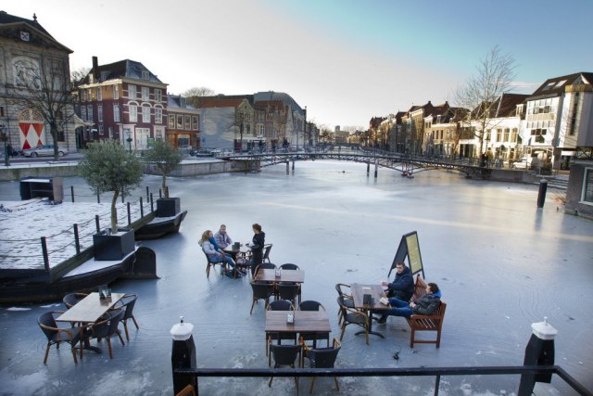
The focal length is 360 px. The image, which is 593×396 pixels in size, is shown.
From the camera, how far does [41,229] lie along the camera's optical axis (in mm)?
11398

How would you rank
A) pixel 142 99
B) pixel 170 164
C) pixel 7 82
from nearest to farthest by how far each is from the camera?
1. pixel 170 164
2. pixel 7 82
3. pixel 142 99

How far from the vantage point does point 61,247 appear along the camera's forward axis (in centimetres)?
939

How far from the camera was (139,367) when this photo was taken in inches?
222

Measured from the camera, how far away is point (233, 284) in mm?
9062

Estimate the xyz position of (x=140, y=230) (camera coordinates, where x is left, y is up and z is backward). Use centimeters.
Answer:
(546, -113, -1274)

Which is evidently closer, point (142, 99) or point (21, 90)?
point (21, 90)

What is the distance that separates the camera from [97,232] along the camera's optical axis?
9422 mm

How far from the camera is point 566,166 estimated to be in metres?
36.8

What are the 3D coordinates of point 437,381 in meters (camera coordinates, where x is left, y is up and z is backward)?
(-1.49, -1.93, -3.83)

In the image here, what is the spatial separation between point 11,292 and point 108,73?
4928 centimetres

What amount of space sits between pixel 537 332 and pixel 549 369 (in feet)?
5.28

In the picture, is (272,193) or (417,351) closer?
(417,351)

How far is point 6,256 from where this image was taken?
8.62 metres

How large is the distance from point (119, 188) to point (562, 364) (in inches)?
438

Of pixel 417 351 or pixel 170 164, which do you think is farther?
pixel 170 164

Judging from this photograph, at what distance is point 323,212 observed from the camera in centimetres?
1866

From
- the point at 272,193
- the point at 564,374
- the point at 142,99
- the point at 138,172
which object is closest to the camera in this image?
the point at 564,374

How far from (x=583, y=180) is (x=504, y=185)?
56.5ft

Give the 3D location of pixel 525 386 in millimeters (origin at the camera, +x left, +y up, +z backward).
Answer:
(-2943, -2414, -4676)

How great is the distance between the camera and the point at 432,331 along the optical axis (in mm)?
6914

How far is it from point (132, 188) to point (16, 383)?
6893 millimetres

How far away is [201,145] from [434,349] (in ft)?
207
